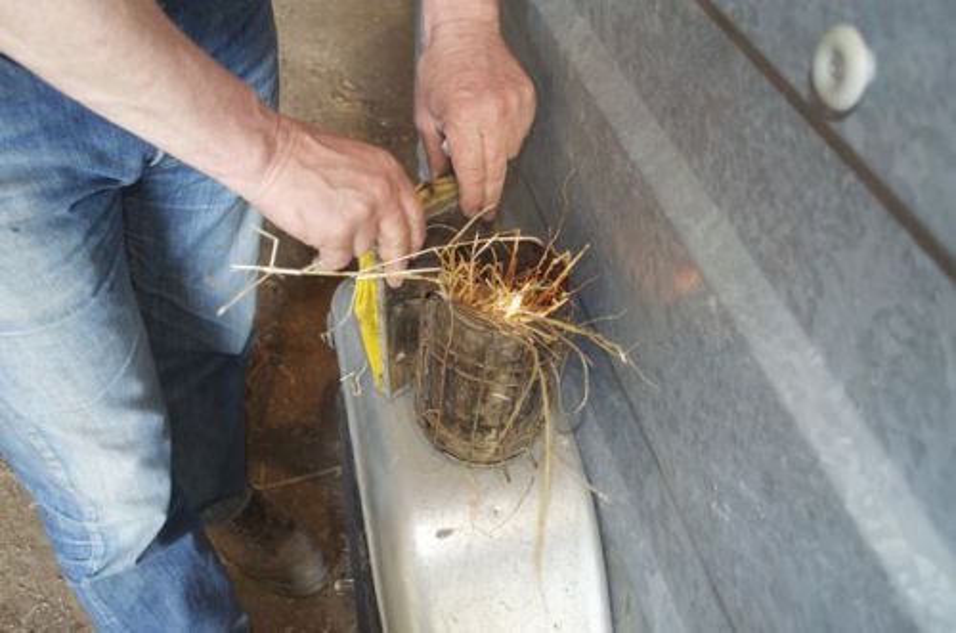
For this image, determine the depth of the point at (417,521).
The depth is 129.3 centimetres.
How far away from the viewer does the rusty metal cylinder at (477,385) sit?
123.0 centimetres, roughly.
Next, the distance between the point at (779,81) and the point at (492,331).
About 36.7 centimetres apart.
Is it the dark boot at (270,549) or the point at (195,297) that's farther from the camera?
The more distant is the dark boot at (270,549).
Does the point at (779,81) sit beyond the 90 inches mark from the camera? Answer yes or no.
no
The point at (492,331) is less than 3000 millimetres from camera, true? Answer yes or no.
yes
